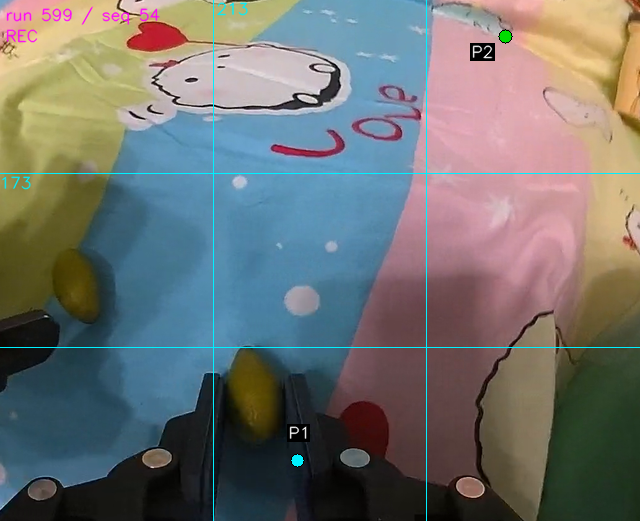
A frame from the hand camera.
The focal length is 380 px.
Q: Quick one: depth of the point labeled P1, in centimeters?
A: 8 cm.
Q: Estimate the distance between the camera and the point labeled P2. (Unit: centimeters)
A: 37 cm.
